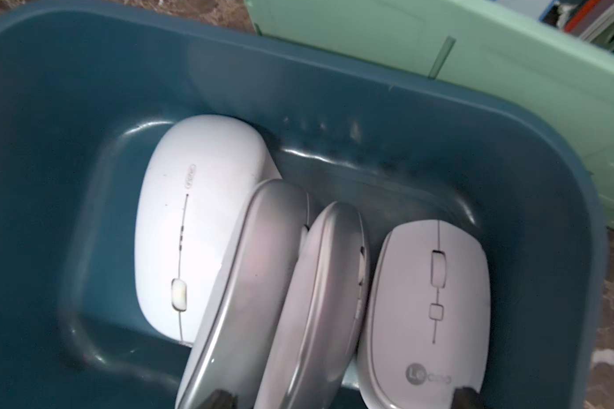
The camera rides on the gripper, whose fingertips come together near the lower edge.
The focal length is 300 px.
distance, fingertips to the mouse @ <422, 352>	0.053 metres
